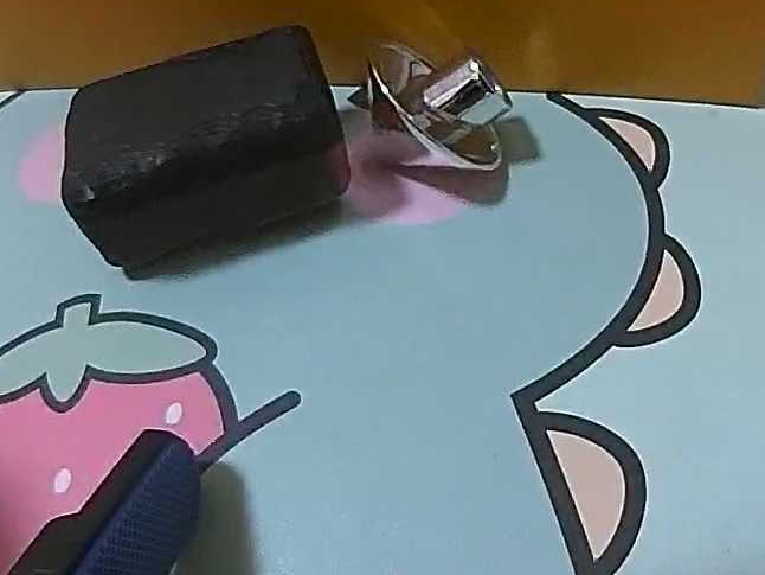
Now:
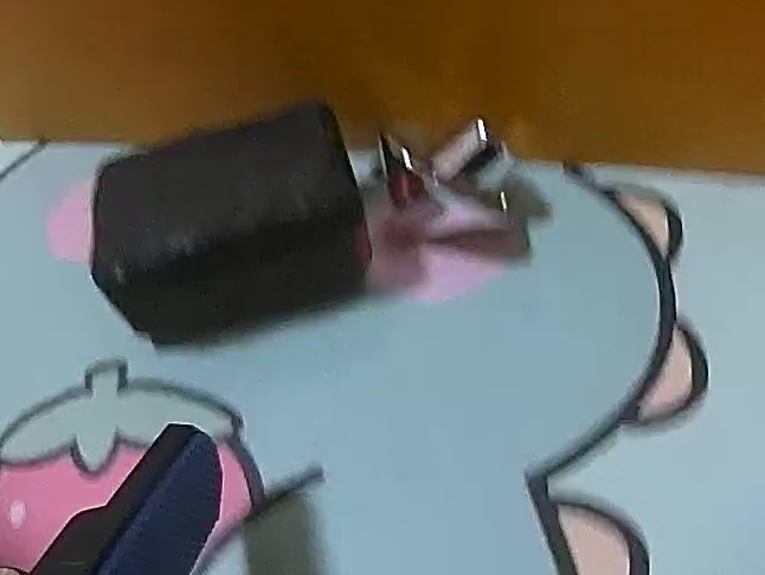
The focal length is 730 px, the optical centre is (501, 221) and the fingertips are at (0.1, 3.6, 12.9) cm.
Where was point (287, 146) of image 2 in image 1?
[261, 63]
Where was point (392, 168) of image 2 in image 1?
[373, 97]
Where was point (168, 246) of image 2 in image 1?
[139, 163]
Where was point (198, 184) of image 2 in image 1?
[169, 102]
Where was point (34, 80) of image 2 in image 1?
[11, 24]
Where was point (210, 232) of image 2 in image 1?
[182, 149]
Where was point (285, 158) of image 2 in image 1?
[260, 75]
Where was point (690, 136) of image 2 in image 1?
[675, 62]
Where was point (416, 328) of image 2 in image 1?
[394, 252]
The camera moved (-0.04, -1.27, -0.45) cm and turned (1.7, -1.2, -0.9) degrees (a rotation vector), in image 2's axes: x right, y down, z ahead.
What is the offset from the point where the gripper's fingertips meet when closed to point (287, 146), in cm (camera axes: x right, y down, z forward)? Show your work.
In image 1: (261, 63)
Lens distortion: too large to triangulate
Depth by eye: about 14.9 cm
Right of the camera = (x - centre x) * depth / focal length = (287 - 501) * 14.9 / 730 = -4.4 cm
Down from the camera = (y - centre y) * depth / focal length = (146 - 221) * 14.9 / 730 = -1.5 cm
From the fingertips = (right, down, depth) - fingertips = (-4.4, -1.5, 14.9) - (0.1, 3.6, 12.9) = (-4.5, -5.1, 2.0) cm
Would closing now pinch that exact spot? no
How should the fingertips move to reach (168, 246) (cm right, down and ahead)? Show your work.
In image 1: (139, 163)
Lens distortion: too large to triangulate
Depth by eye: about 13.3 cm
Right of the camera: about -6.5 cm
Down from the camera: about 0.5 cm
From the fingertips = (right, down, depth) - fingertips = (-6.5, 0.5, 13.3) - (0.1, 3.6, 12.9) = (-6.6, -3.1, 0.4) cm
Would closing now pinch that exact spot? no
